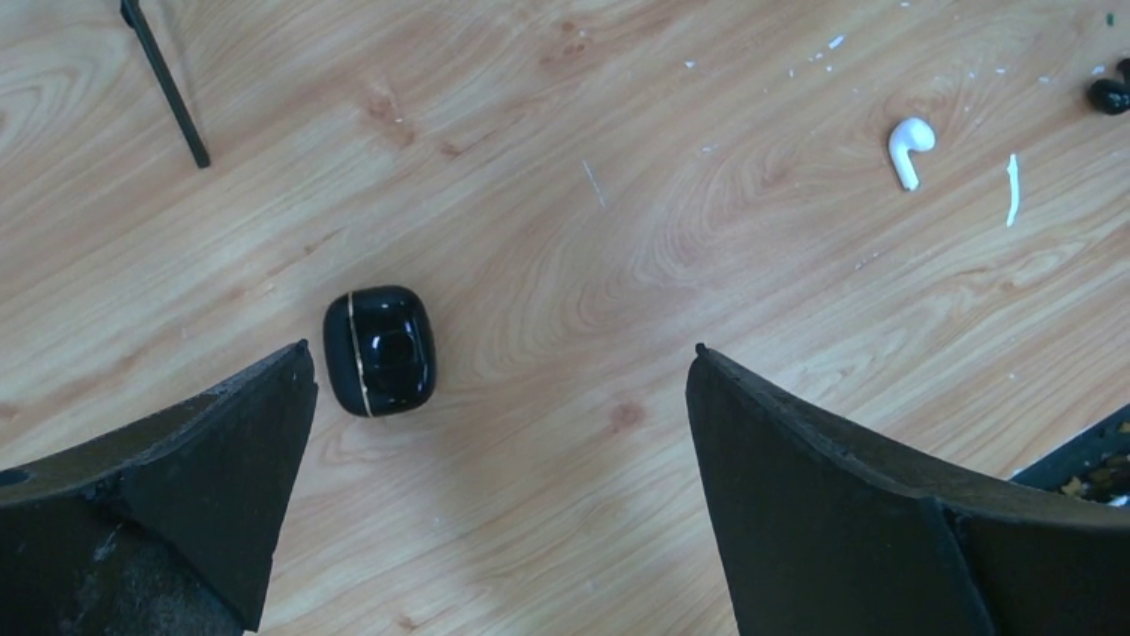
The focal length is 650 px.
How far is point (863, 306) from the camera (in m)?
0.294
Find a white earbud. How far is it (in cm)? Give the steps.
Location: (911, 134)
Edges: (898, 176), (921, 118)
Apparent size = √((921 − 898)² + (176 − 118)²) = 62 px
Physical size ≈ 2.7 cm
Distance = focal length × physical size ÷ apparent size = 650 × 2.7 ÷ 62 = 28.3 cm
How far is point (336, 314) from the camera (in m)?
0.267
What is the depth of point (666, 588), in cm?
28.5
